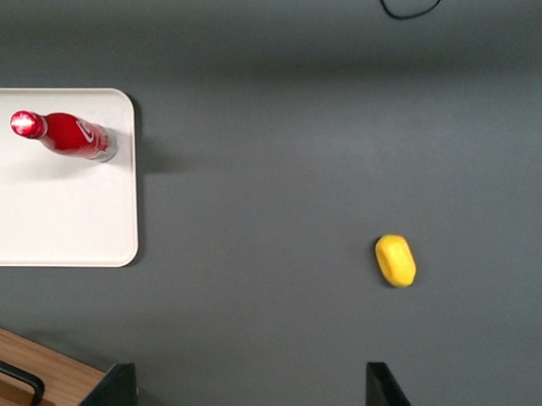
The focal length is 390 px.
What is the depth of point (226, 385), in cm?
63.1
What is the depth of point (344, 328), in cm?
62.3
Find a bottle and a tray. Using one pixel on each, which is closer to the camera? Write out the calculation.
Bottle: pixel (67, 135), depth: about 45.6 cm
Tray: pixel (24, 205), depth: about 59.7 cm
Depths: 45.6 < 59.7
Closer to the camera: bottle
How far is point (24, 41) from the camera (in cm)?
57.1
